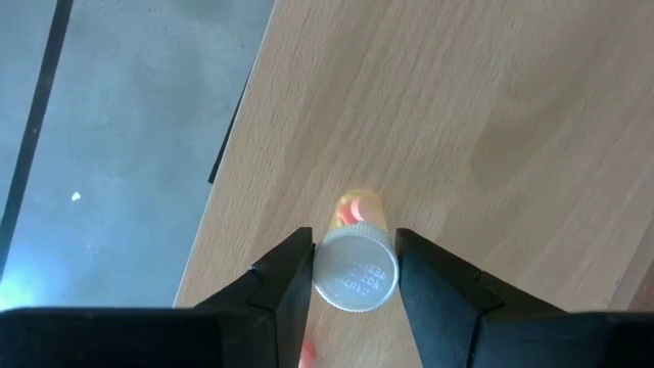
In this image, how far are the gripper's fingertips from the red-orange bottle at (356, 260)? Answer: 0.017 metres
